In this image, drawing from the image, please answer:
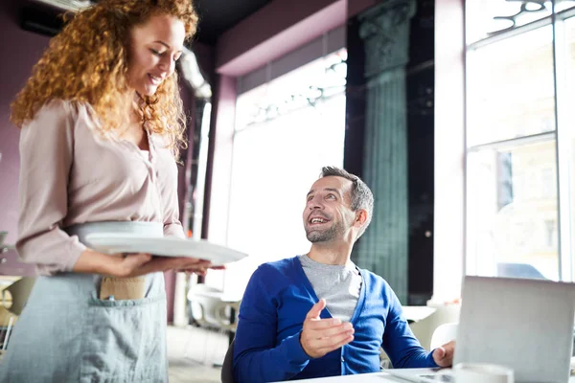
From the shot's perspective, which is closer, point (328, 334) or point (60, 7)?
point (328, 334)

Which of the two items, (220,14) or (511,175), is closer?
(511,175)

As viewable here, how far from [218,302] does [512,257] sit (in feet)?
9.74

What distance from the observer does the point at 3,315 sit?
540cm

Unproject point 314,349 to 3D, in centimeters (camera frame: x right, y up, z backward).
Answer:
(7, -40, -134)

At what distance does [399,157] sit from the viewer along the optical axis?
5816mm

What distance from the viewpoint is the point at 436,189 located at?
5.57 meters

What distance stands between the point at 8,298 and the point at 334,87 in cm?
457

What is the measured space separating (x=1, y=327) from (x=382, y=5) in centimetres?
542

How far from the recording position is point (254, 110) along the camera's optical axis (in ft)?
29.0

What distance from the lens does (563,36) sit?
4.99 m

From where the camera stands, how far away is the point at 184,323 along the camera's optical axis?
845cm

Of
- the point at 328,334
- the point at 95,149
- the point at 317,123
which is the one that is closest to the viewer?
the point at 95,149

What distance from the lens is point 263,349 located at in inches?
65.2

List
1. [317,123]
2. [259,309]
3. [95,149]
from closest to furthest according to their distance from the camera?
[95,149] → [259,309] → [317,123]

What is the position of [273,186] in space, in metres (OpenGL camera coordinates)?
(-0.21, 0.08, -8.16)

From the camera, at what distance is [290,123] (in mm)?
7941

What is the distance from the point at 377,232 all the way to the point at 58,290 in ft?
16.4

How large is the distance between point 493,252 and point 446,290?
0.63 metres

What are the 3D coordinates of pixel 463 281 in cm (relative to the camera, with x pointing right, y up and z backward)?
(40, -21, -122)

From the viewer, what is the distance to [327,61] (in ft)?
23.7

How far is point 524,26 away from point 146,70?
5.04 metres

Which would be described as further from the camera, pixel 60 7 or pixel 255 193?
pixel 255 193
